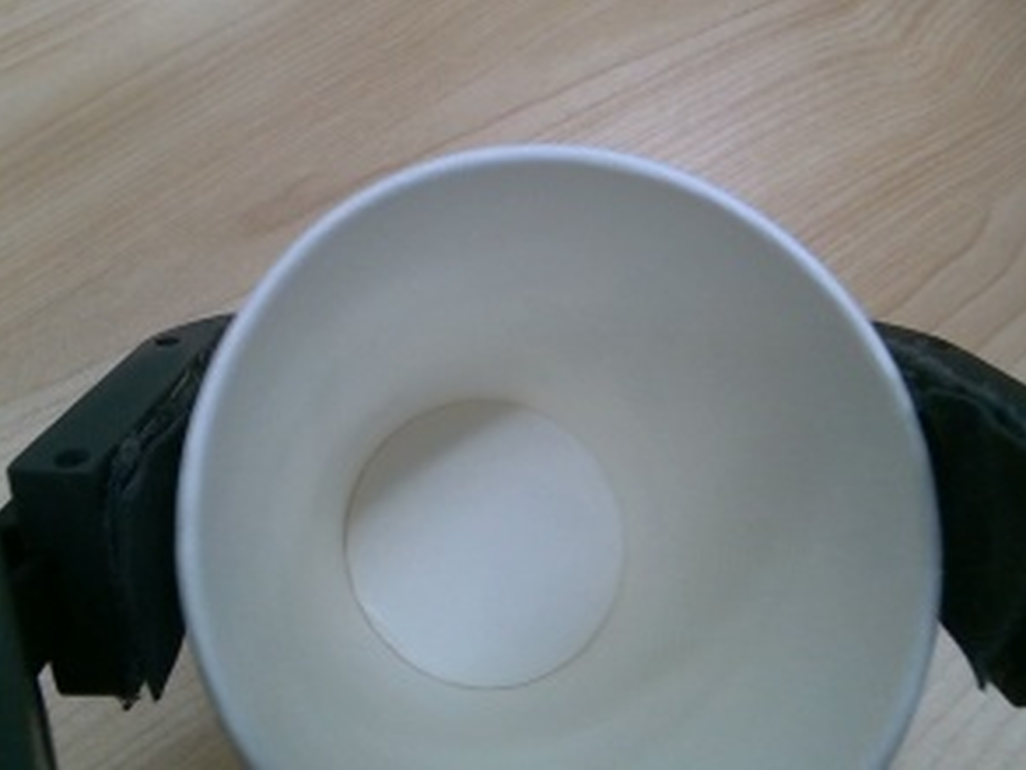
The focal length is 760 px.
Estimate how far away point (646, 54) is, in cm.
18.5
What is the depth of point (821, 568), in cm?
7.9
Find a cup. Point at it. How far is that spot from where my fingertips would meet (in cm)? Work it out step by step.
Where the fingertips would meet: at (523, 400), depth ~ 11.4 cm
Cup: at (558, 526), depth ~ 12.9 cm
Ahead = object depth - fingertip depth = 12.9 - 11.4 = 1.5 cm
Right of the fingertips ~ 0.7 cm
Down from the fingertips ~ 2.3 cm
Distance = sqrt(ahead**2 + right**2 + down**2) = sqrt(1.5**2 + 0.7**2 + 2.3**2) = 2.8 cm
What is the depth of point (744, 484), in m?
0.091
